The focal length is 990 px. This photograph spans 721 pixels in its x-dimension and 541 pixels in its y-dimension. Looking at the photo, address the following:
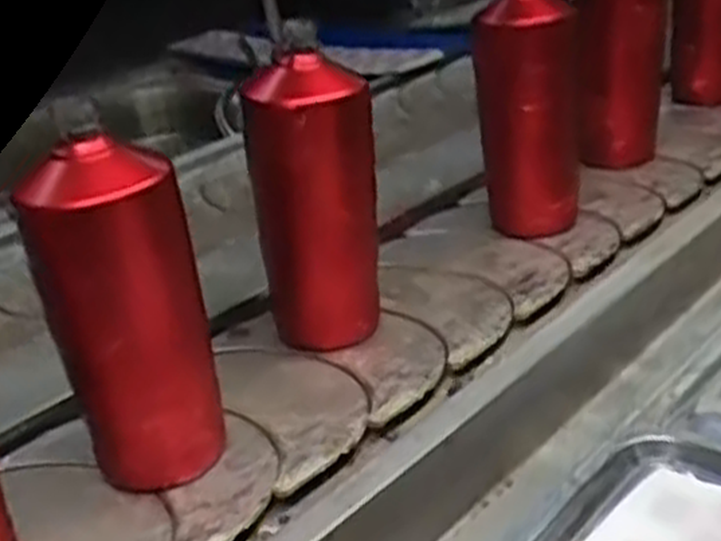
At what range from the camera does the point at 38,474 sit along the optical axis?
59.8 cm

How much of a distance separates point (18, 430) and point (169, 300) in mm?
169

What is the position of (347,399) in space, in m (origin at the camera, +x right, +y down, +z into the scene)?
(-0.008, 0.081, 0.625)

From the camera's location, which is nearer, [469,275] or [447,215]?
[469,275]

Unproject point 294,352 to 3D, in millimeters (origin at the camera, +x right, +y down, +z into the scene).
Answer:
(-46, 57, 688)

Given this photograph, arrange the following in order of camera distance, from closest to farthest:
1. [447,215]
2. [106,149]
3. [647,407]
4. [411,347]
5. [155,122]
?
1. [106,149]
2. [647,407]
3. [411,347]
4. [447,215]
5. [155,122]

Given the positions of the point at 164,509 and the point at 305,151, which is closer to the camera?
the point at 164,509

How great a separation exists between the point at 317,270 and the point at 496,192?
0.730 feet

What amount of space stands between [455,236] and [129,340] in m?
0.365

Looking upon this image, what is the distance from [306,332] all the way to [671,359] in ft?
0.905

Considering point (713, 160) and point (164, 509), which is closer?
point (164, 509)

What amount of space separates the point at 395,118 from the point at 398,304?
47.9 centimetres

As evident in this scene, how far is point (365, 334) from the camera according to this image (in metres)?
0.688

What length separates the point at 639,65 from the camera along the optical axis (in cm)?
90.6

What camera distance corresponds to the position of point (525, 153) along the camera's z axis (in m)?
0.787

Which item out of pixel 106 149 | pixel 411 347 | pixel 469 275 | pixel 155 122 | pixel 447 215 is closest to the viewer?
pixel 106 149

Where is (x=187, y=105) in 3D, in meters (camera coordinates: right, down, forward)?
(-0.249, -0.238, 1.434)

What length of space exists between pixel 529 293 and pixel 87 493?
332 mm

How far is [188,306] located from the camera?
553 millimetres

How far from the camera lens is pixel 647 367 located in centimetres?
72.7

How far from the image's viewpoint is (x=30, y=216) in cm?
50.6

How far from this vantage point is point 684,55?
1.080 meters

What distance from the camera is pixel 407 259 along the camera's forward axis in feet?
2.632
